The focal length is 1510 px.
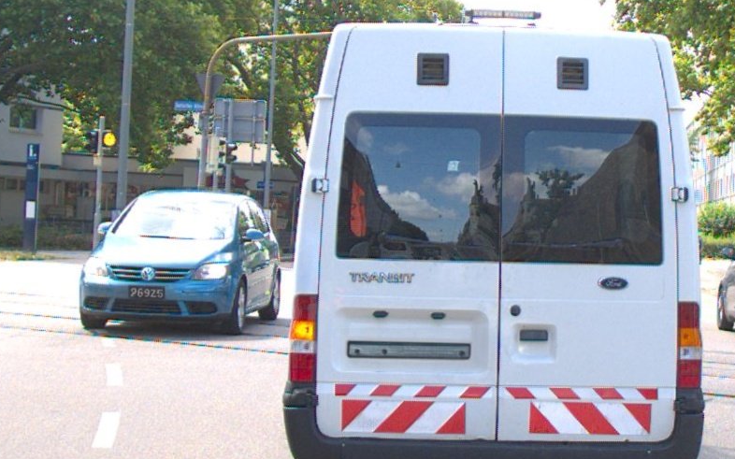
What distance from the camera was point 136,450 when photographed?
9399 mm

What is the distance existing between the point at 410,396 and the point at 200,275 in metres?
10.4

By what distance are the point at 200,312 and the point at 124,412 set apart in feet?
19.2

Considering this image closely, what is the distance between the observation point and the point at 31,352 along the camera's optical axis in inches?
577

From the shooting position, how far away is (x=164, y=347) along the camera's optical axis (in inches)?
608

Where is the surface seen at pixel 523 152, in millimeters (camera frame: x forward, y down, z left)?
(9196, -448, -949)

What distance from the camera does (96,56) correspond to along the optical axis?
5188 cm

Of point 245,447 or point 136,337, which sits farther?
point 136,337

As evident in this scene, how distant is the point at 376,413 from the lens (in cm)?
677

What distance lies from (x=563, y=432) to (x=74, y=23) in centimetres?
4626

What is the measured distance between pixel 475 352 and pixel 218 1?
52467 mm

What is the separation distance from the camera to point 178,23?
53000mm

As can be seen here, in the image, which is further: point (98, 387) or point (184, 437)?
point (98, 387)

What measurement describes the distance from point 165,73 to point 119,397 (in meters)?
41.6

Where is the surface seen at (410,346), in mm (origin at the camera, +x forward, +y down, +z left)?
(6801, 500, -193)

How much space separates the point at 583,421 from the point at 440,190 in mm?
2749

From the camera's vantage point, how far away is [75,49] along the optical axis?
169 feet

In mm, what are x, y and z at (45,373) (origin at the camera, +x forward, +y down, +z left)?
(13063, 1146, 2674)

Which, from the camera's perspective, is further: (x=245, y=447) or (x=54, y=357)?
(x=54, y=357)

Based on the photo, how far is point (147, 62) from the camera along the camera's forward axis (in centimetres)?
5232

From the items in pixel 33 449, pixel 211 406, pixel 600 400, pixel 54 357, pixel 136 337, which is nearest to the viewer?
pixel 600 400

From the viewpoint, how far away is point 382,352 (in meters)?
6.74

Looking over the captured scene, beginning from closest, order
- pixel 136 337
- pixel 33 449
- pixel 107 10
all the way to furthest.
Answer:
pixel 33 449, pixel 136 337, pixel 107 10
